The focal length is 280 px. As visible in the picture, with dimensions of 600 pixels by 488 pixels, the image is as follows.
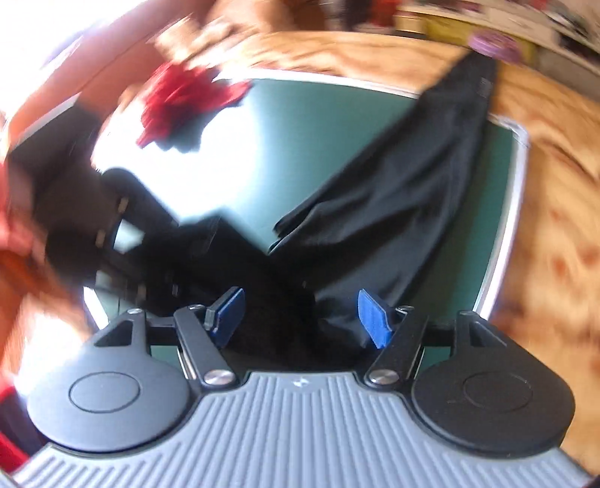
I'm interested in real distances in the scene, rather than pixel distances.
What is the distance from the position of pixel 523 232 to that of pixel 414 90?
0.924ft

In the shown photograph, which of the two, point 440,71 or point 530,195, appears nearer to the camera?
point 530,195

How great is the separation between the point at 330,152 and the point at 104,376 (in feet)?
1.126

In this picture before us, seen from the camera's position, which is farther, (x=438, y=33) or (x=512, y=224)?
(x=438, y=33)

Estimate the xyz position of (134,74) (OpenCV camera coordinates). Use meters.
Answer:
(-1.027, -1.056, 1.220)

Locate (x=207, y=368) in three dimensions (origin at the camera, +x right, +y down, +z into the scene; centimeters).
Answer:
(-2.5, 3.0, 6.3)

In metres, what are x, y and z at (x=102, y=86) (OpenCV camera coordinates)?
(-1.197, -0.965, 1.123)

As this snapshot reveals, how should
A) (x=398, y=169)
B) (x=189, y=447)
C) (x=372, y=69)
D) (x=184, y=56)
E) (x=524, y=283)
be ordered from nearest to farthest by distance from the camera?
(x=189, y=447)
(x=524, y=283)
(x=398, y=169)
(x=372, y=69)
(x=184, y=56)

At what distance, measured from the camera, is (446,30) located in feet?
3.812

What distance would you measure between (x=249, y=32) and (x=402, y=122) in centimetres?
131.3

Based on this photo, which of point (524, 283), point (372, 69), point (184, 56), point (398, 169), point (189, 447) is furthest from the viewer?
point (184, 56)

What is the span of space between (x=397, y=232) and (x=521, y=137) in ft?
0.769

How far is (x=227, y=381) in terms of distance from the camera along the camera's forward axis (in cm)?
5.9

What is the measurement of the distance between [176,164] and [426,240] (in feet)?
1.360

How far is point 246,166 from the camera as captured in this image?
1.235ft

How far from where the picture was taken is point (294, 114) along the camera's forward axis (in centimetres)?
40.4

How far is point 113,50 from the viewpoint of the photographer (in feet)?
3.517

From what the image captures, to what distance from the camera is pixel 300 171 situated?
34.4 centimetres

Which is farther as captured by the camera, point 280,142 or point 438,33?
point 438,33

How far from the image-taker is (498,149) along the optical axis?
0.273m

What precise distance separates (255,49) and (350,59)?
0.342 m

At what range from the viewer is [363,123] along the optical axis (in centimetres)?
35.4

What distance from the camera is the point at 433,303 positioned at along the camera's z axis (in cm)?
22.8
